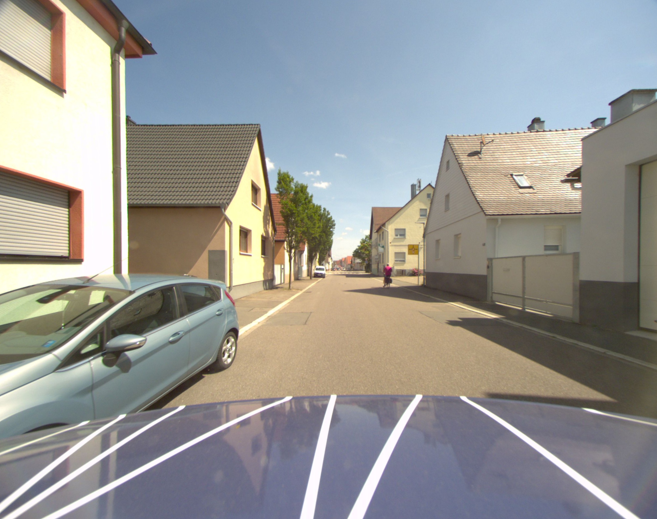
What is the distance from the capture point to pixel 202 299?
371 cm

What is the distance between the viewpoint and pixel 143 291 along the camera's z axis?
299 centimetres

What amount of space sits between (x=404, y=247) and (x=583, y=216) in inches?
1245

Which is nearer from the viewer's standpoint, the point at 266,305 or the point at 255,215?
the point at 266,305

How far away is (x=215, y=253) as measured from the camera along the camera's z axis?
10.5m

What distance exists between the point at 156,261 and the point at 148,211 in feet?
6.78

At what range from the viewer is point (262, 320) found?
8.13m

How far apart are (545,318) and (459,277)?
5.74 metres

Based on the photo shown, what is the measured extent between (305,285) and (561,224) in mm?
16863

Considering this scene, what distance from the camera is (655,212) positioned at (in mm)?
5150

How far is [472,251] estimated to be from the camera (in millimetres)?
12057

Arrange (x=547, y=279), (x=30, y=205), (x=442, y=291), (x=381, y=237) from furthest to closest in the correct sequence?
(x=381, y=237) → (x=442, y=291) → (x=547, y=279) → (x=30, y=205)

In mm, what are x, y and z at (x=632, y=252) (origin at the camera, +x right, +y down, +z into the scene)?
(6607, -138, 5349)

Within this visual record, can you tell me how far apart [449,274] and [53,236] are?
15651mm

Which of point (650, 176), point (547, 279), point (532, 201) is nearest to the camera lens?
point (650, 176)

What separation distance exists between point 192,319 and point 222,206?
24.1 feet

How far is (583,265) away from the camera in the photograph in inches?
248

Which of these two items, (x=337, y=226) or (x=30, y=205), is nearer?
(x=30, y=205)

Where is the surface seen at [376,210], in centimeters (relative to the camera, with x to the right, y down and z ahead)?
(981, -970, 5126)

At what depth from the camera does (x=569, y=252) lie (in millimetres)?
10431

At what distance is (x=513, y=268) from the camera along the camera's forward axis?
915 centimetres

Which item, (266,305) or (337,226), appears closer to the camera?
(266,305)

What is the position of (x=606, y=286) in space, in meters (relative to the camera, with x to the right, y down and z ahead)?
(6.50, 0.65, 5.74)
